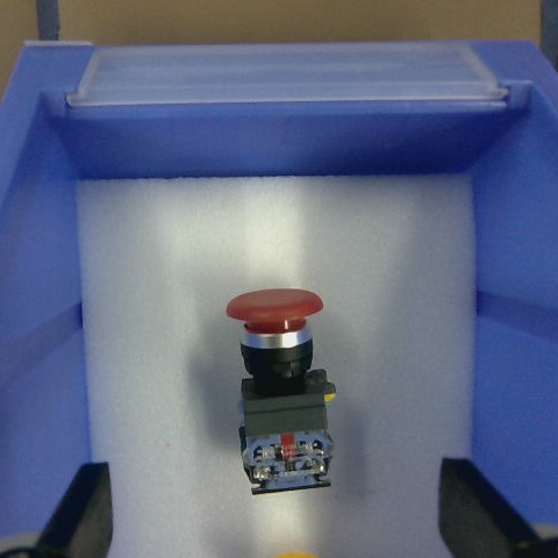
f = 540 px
Input: on the wrist cam picture how far up or down is the red button at (270, 310) from where the fingers aim
I need it in millimetres.
Output: 42 mm up
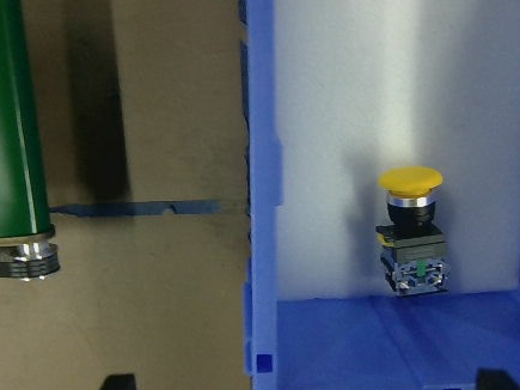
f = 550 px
Input: on the wrist cam picture how far up or down is the yellow cap at (409, 181) from where the fingers aim
I need it in millimetres.
Output: 43 mm up
